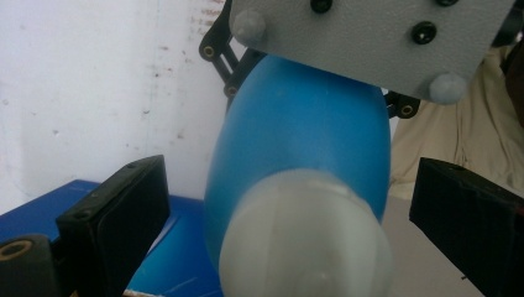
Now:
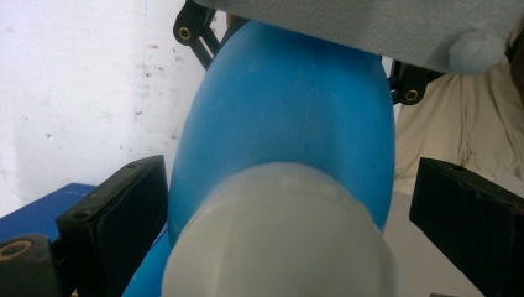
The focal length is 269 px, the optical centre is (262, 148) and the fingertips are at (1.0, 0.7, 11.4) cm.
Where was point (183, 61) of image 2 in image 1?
[192, 63]
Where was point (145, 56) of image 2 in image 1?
[155, 57]
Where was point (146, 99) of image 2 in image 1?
[154, 99]
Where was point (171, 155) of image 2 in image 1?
[176, 156]
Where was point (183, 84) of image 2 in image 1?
[192, 85]
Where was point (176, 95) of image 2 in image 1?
[184, 96]
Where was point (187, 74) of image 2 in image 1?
[195, 76]
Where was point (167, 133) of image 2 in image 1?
[174, 132]
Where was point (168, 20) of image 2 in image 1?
[179, 23]
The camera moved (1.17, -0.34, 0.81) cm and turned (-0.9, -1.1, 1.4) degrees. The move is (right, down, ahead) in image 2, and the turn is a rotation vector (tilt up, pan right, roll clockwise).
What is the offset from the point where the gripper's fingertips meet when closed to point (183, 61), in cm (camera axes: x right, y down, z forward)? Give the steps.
In image 1: (192, 63)
Lens distortion: small
Corrected for the turn = (192, 63) rotated by (0.9, 1.1, -1.4) degrees = (195, 60)
Shift in x = 195 − 183 = 12 px
Pixels from centre = 195 − 262 = -67 px
Depth = (focal length × move right − pixels from centre × move ahead) ÷ shift = (269 × 1.17 − (-67) × 0.81) ÷ 12 = (314.73 − (-54.27)) ÷ 12 = 369 ÷ 12 = 30.8 cm
Right of the camera = (x − centre x) × depth ÷ focal length = (183 − 262) × 30.8 ÷ 269 = -9.0 cm
Down from the camera = (y − centre y) × depth ÷ focal length = (61 − 148) × 30.8 ÷ 269 = -10.0 cm
Offset = (right, down, depth) − fingertips = (-9.0, -10.0, 30.8) − (1.0, 0.7, 11.4) = (-10.0, -10.7, 19.4) cm
Between the fingers? no
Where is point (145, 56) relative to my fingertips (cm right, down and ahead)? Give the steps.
In image 1: (155, 57)
Lens distortion: small
Corrected for the turn = (155, 57) rotated by (0.9, 1.1, -1.4) degrees = (158, 56)
Shift in x = 158 − 145 = 13 px
Pixels from centre = 158 − 262 = -104 px
Depth = (focal length × move right − pixels from centre × move ahead) ÷ shift = (269 × 1.17 − (-104) × 0.81) ÷ 13 = (314.73 − (-84.24)) ÷ 13 = 398.97 ÷ 13 = 30.7 cm
Right of the camera ≈ -13.5 cm
Down from the camera ≈ -10.6 cm
Offset = (right, down, depth) − fingertips = (-13.5, -10.6, 30.7) − (1.0, 0.7, 11.4) = (-14.5, -11.3, 19.3) cm
Between the fingers? no
